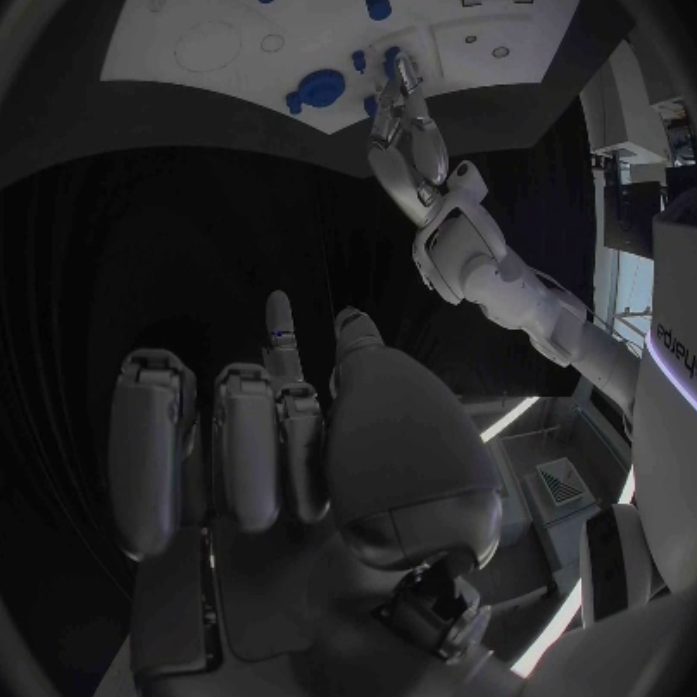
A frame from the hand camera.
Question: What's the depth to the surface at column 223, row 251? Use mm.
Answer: Depth: 671 mm.

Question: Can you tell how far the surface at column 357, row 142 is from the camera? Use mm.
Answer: I'd estimate 451 mm.

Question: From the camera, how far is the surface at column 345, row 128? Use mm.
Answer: About 377 mm from the camera.

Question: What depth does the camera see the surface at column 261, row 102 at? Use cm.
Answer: About 22.7 cm from the camera.

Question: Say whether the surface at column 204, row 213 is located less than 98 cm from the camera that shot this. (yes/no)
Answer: yes

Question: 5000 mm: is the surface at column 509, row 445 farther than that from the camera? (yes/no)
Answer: no

